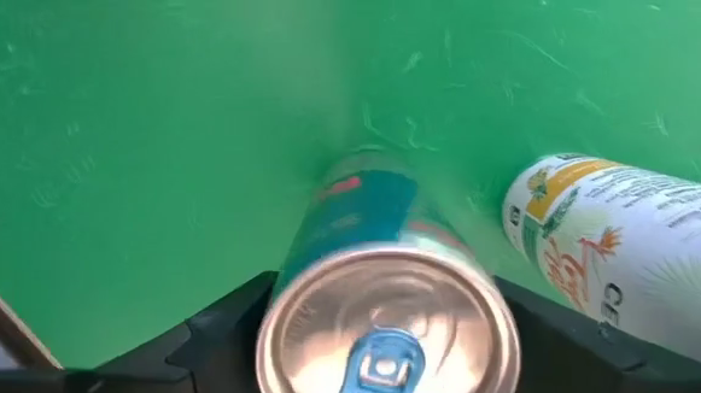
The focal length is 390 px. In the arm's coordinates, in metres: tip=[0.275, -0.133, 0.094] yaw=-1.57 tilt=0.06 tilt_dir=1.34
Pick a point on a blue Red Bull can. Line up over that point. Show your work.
Blue Red Bull can: pixel (390, 345)
Going straight down, the gripper lands at: (379, 288)
Error right in the picture ≈ 0.000 m
Error up in the picture ≈ 0.007 m (measured parallel to the ground, though from here the point appears below the landing spot)
Picture right, in the arm's axes = (cos(yaw), sin(yaw)) = (cos(-1.57), sin(-1.57)) = (0.001, -1.000)
Picture up, in the arm's axes = (-sin(yaw), cos(yaw)) = (1.000, 0.001)
Move = error right × picture right + error up × picture up = 0.000 × (0.001, -1.000) + 0.007 × (1.000, 0.001) = (0.007, 0.000) m
Target = tip + move = (0.275, -0.133) + (0.007, 0.000) = (0.282, -0.133) m
Length of the move = √(0.007² + 0.000²) = 0.007 m
Lined up before moving (within 0.02 m)? 0.007 < 0.02, so yes
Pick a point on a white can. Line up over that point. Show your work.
White can: pixel (614, 224)
Going straight down, the gripper lands at: (379, 288)
Error right in the picture ≈ 0.071 m
Error up in the picture ≈ 0.014 m
Picture right, in the arm's axes = (cos(yaw), sin(yaw)) = (cos(-1.57), sin(-1.57)) = (0.001, -1.000)
Picture up, in the arm's axes = (-sin(yaw), cos(yaw)) = (1.000, 0.001)
Move = error right × picture right + error up × picture up = 0.071 × (0.001, -1.000) + 0.014 × (1.000, 0.001) = (0.014, -0.071) m
Target = tip + move = (0.275, -0.133) + (0.014, -0.071) = (0.289, -0.204) m
Length of the move = √(0.014² + (-0.071)²) = 0.072 m
Lined up before moving (within 0.02 m)? 0.072 ≥ 0.02, so no
